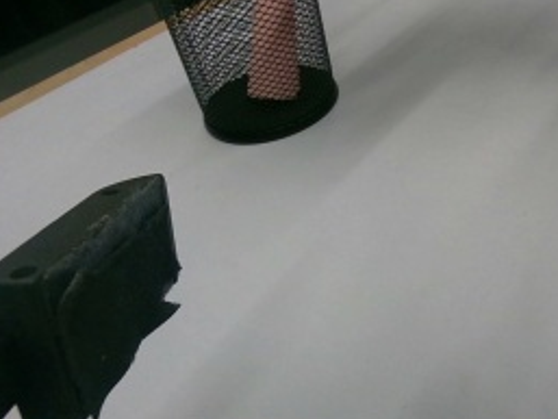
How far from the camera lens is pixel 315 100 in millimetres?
269

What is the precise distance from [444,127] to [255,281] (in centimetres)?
12.6

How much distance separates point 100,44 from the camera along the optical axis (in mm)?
1712

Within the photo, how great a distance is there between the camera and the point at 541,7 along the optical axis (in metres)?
0.311

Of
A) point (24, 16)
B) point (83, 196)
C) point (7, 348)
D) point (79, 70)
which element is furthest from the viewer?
point (24, 16)

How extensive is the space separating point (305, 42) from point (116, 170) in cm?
13.0

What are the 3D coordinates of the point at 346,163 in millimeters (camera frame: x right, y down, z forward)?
(34, -23, 234)

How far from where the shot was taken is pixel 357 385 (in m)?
0.145

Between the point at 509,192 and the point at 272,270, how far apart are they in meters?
0.105

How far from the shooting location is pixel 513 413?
12.3cm

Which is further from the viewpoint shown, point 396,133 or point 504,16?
point 504,16

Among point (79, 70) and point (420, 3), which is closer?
point (420, 3)

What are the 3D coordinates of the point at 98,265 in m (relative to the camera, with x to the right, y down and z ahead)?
(-0.027, 0.009, 0.077)

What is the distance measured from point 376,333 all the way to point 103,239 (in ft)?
0.344

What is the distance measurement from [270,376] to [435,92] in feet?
0.613

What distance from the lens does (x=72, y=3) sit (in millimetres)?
1723

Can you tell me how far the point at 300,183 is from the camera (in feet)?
0.759

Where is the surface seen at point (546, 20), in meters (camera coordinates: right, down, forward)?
(0.179, -0.128, 0.295)

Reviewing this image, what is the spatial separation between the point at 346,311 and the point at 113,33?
1.788 metres

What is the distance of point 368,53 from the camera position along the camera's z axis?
0.322 m

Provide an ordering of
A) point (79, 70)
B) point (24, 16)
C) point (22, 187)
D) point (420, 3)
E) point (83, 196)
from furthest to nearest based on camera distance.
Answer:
1. point (24, 16)
2. point (79, 70)
3. point (420, 3)
4. point (22, 187)
5. point (83, 196)

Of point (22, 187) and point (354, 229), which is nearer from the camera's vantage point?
point (354, 229)

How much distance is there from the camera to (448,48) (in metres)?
0.299
